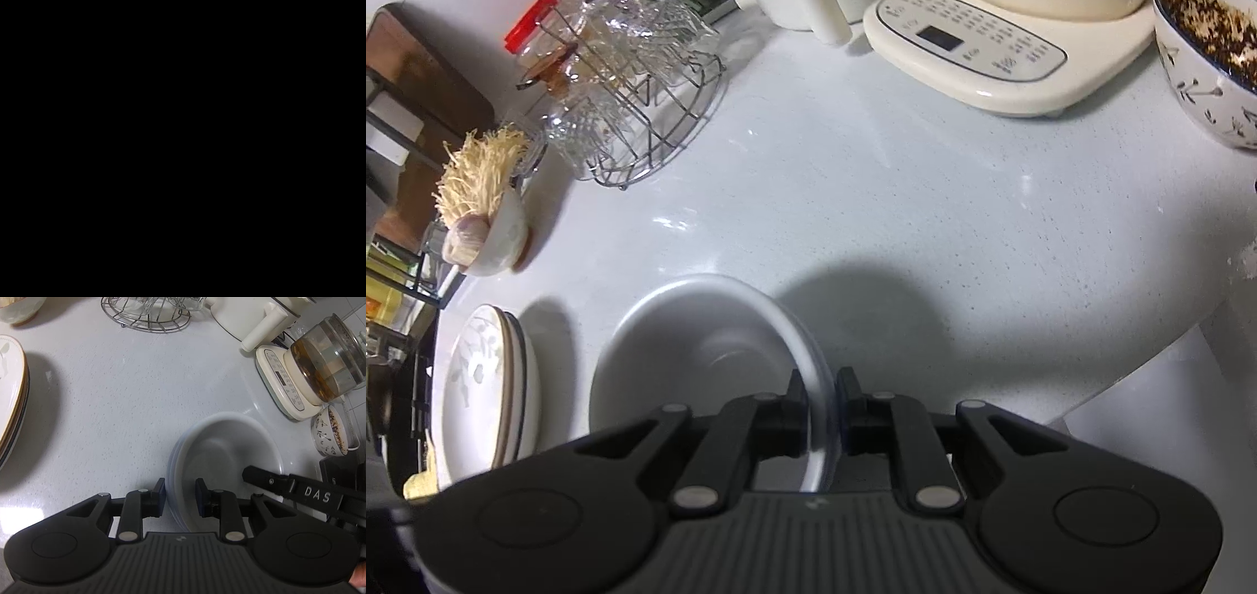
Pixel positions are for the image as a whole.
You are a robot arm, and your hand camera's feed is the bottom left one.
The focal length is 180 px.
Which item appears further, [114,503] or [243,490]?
[243,490]

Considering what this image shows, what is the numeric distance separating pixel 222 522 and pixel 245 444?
12.3 cm

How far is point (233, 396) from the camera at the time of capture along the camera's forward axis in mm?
263

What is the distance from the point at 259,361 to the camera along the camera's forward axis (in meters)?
0.285

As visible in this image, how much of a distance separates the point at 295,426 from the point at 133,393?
0.310m

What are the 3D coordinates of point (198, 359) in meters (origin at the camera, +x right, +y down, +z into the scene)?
(0.024, -0.132, 0.258)

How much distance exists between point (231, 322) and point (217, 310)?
4.5 cm

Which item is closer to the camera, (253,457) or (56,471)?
(56,471)

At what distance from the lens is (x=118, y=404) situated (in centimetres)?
19.0

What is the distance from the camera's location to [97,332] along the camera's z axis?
20.3 cm

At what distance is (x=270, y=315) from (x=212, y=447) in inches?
9.31

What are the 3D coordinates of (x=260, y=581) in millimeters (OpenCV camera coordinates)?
(22, 40, 38)

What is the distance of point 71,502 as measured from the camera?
0.472 feet

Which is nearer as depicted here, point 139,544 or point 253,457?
point 139,544

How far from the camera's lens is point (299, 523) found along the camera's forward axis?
61mm

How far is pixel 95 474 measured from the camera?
161 mm

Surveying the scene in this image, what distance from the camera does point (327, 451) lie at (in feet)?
0.981
